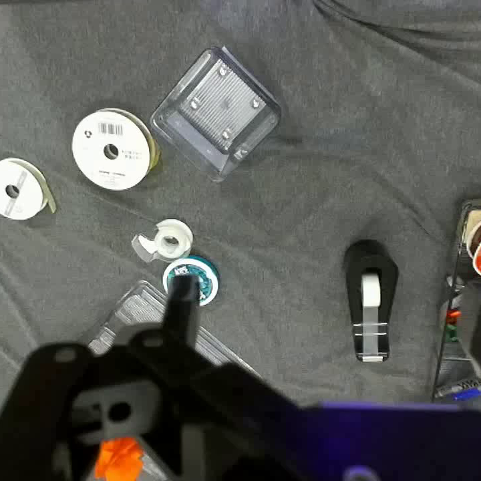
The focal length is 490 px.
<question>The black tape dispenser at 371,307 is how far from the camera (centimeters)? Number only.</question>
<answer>61.3</answer>
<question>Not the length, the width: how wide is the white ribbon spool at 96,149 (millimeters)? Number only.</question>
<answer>104</answer>
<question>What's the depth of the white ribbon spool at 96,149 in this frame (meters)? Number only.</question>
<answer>0.629</answer>
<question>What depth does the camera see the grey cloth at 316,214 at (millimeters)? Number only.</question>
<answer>647</answer>
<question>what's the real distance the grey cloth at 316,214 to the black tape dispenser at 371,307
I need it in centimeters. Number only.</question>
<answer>13.9</answer>
